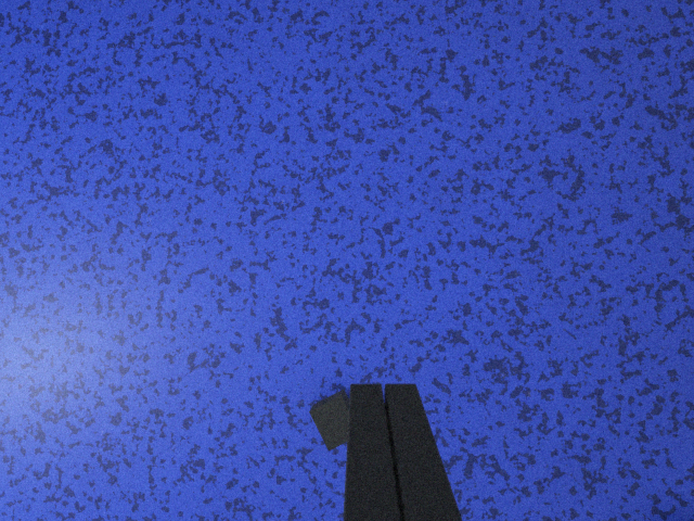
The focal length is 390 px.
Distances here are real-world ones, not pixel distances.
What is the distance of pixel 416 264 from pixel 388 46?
24.9 cm

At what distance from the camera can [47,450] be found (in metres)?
0.452

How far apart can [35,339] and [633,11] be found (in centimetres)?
76.5

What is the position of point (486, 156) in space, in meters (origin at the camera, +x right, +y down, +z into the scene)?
(0.151, -0.112, 0.426)

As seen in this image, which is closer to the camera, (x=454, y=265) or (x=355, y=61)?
(x=454, y=265)

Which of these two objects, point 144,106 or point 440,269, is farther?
point 144,106

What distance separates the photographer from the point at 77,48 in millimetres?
486

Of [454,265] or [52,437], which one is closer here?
[454,265]

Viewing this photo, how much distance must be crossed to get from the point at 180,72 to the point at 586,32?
18.08 inches

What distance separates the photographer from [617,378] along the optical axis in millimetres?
397

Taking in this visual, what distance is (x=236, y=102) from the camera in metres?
0.460

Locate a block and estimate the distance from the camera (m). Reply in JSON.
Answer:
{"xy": [332, 419], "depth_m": 0.396}

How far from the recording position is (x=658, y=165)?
40.7 cm

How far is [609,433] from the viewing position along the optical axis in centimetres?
39.4

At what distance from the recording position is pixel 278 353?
433 millimetres

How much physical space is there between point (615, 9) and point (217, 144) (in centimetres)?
46.1

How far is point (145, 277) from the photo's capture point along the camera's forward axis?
455 millimetres

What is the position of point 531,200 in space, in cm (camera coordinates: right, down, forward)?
(19.6, -6.4, 41.8)
